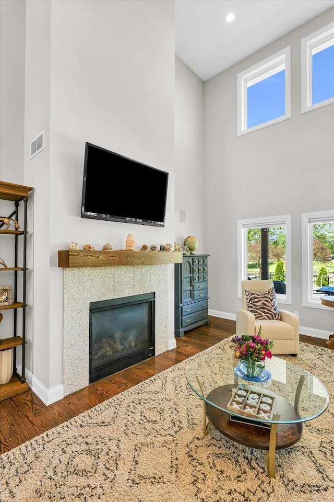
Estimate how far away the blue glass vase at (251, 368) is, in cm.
197.6
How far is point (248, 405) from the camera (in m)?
1.693
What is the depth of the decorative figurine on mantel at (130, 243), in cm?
295.3
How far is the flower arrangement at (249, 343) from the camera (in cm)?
196.2
